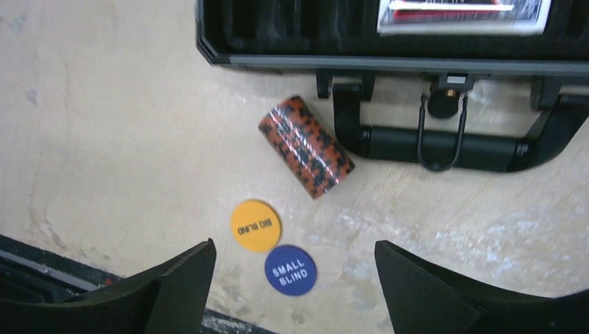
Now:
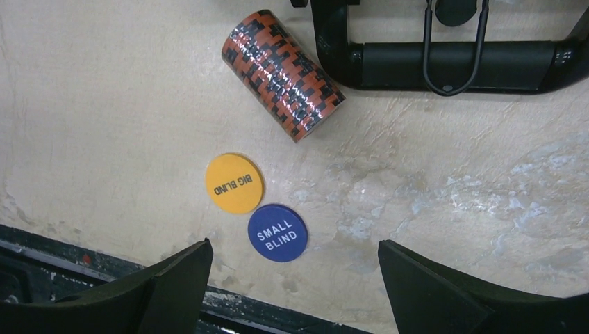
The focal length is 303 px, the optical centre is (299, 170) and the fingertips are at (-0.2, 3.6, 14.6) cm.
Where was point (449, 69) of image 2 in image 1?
[437, 151]
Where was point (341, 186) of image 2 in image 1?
[348, 233]
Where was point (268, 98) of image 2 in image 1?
[295, 164]
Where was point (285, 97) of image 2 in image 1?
[309, 165]
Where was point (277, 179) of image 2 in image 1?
[293, 225]
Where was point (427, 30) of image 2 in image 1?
[421, 120]
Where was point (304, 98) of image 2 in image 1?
[324, 166]
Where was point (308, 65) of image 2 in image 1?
[327, 140]
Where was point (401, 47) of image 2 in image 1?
[400, 132]
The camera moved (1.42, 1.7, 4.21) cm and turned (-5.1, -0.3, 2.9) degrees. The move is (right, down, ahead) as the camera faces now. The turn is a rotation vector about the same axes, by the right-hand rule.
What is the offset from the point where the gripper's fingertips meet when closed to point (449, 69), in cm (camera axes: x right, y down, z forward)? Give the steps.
In image 1: (437, 151)
Lens distortion: small
Without the rotation = (437, 151) rotated by (5.1, 0.3, -2.9) degrees = (439, 117)
Shift in y = 117 - 69 = 48 px
Pixels from centre = 117 - 170 = -53 px
Depth = (focal length × move down - pixels from centre × move ahead) / shift = (303 × 1.7 - (-53) × 4.21) / 48 = (515.1 - (-223.13)) / 48 = 738.23 / 48 = 15.4 cm
Right of the camera = (x - centre x) × depth / focal length = (449 - 299) × 15.4 / 303 = 7.6 cm
Down from the camera = (y - centre y) × depth / focal length = (69 - 170) × 15.4 / 303 = -5.1 cm
Offset = (right, down, depth) - fingertips = (7.6, -5.1, 15.4) - (-0.2, 3.6, 14.6) = (7.8, -8.7, 0.8) cm
Between the fingers? no
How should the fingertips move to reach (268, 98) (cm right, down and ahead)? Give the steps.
In image 1: (295, 164)
Lens distortion: small
Without the rotation = (295, 164) rotated by (5.1, 0.3, -2.9) degrees = (296, 137)
Shift in y = 137 - 98 = 39 px
Pixels from centre = 137 - 170 = -33 px
Depth = (focal length × move down - pixels from centre × move ahead) / shift = (303 × 1.7 - (-33) × 4.21) / 39 = (515.1 - (-138.93)) / 39 = 654.03 / 39 = 16.8 cm
Right of the camera = (x - centre x) × depth / focal length = (268 - 299) × 16.8 / 303 = -1.7 cm
Down from the camera = (y - centre y) × depth / focal length = (98 - 170) × 16.8 / 303 = -4.0 cm
Offset = (right, down, depth) - fingertips = (-1.7, -4.0, 16.8) - (-0.2, 3.6, 14.6) = (-1.5, -7.6, 2.2) cm
Between the fingers? no
